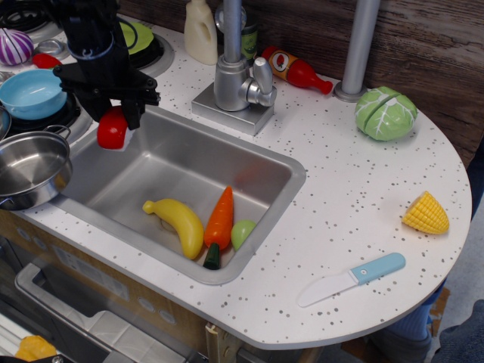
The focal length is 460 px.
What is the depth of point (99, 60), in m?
0.399
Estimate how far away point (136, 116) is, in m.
0.469
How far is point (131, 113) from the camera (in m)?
0.464
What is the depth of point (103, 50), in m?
0.397
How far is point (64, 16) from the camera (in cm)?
37.0
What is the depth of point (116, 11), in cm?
40.2
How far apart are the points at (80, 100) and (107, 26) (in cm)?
10.5
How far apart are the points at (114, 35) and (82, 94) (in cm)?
7.3
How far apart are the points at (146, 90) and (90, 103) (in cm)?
5.9
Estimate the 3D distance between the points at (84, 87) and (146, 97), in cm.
6.2
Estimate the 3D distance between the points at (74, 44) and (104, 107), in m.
0.114
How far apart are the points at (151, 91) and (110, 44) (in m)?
0.062
